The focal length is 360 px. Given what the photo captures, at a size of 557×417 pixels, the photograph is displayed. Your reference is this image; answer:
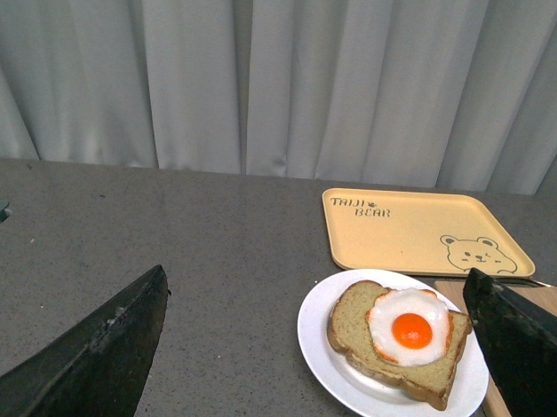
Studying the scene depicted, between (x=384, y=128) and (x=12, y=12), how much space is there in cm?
68.6

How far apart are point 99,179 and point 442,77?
0.668 metres

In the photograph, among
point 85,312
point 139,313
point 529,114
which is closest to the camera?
point 139,313

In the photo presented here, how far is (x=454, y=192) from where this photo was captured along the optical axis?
735mm

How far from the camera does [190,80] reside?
64.6 cm

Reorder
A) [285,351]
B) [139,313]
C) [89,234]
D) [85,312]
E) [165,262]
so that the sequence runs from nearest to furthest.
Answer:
[139,313]
[285,351]
[85,312]
[165,262]
[89,234]

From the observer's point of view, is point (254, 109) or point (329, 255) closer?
point (329, 255)

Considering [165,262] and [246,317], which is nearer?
[246,317]

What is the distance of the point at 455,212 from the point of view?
66.9 centimetres

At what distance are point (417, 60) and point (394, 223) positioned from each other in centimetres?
28.3

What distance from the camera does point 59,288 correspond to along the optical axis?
45.4 centimetres

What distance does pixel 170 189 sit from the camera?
68.1cm

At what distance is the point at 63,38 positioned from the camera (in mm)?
629

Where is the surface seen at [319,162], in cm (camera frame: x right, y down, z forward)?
(8.4, -9.4, 73.0)

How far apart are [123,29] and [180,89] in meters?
0.131

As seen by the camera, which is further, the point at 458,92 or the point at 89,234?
the point at 458,92

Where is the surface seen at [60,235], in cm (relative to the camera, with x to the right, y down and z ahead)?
(-33.8, 4.2, 54.7)

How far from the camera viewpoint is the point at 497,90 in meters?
0.637

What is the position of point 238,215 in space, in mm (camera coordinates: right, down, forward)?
(-70, 12, 620)

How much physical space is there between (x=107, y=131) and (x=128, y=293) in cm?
72.2

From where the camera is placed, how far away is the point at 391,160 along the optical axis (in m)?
0.720

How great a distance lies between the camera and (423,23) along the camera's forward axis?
577 mm

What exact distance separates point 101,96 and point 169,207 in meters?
0.250
